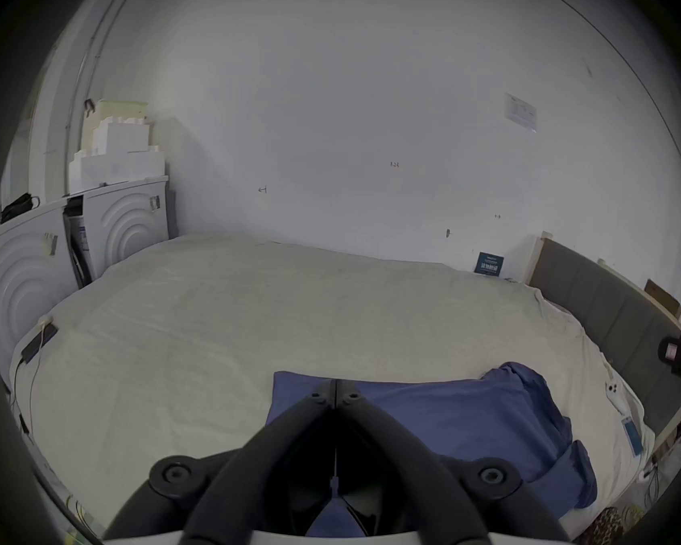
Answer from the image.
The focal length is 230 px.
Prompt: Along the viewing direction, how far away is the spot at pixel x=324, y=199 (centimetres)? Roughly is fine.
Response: Estimated at 109 cm.

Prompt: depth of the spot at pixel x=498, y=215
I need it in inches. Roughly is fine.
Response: 40 in.

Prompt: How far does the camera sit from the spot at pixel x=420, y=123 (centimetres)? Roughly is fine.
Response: I'd estimate 90 cm.

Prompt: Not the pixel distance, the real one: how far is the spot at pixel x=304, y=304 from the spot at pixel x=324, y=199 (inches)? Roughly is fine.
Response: I'd say 26 in.

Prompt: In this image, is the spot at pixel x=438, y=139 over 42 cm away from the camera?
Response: yes

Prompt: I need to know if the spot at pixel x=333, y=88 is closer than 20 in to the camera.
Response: no

